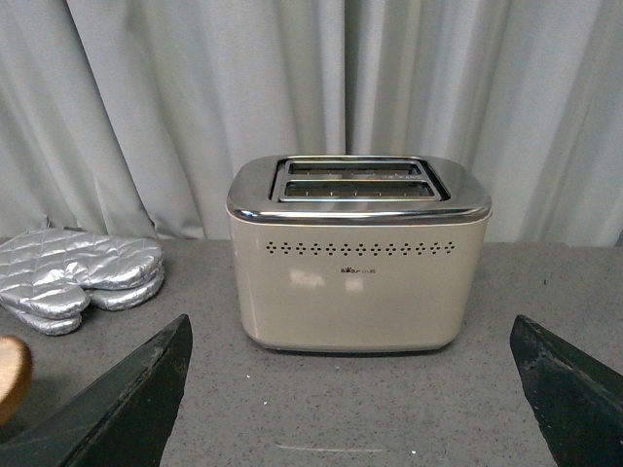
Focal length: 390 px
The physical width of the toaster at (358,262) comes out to 0.233 meters.
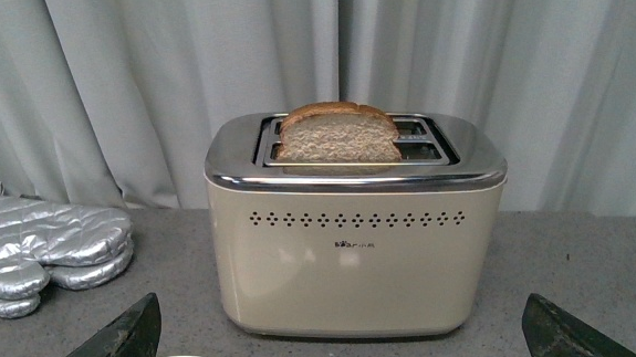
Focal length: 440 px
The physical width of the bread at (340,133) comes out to 0.048 meters.
